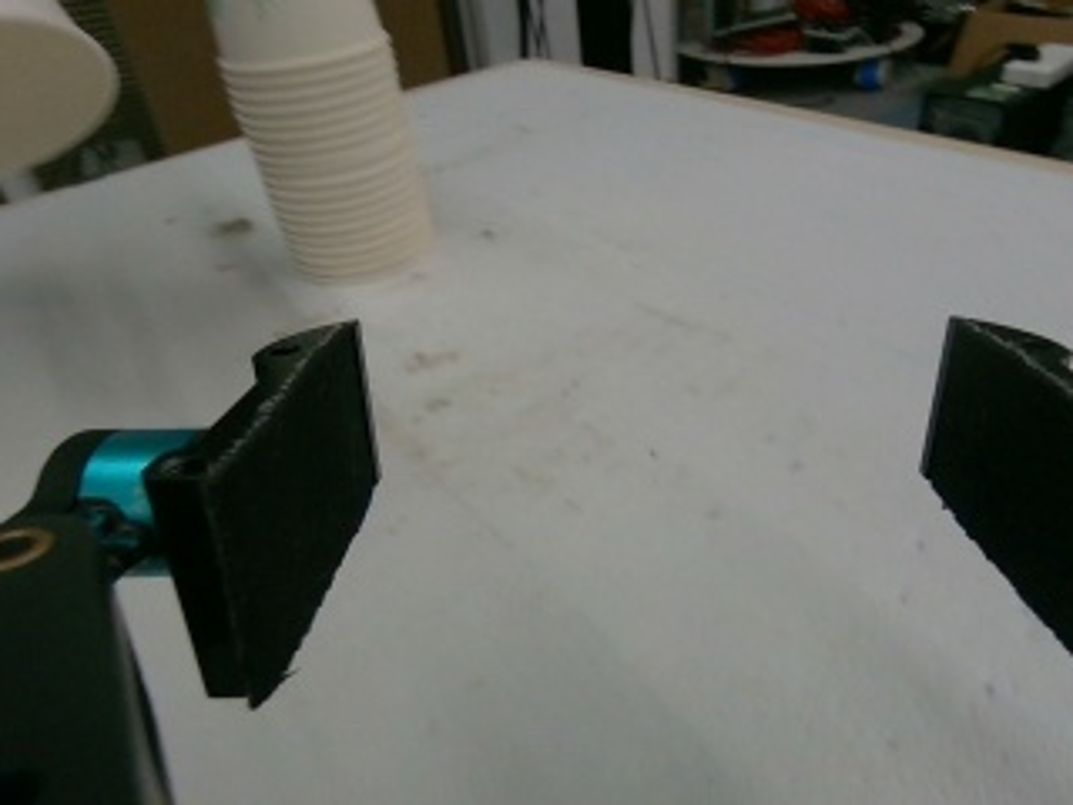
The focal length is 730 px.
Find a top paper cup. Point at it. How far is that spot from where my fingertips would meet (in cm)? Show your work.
Where the fingertips would meet: pixel (650, 444), depth ≈ 11.2 cm
Top paper cup: pixel (276, 38), depth ≈ 28.4 cm
Forward = object depth - fingertip depth = 28.4 - 11.2 = 17.2 cm
Right of the fingertips ≈ -13.3 cm
Down from the fingertips ≈ -14.9 cm
Distance = √(forward² + right² + down²) = √(17.2² + (-13.3)² + (-14.9)²) = 26.4 cm
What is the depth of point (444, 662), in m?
0.18
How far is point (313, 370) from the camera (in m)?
0.09
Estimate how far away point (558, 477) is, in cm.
23.0
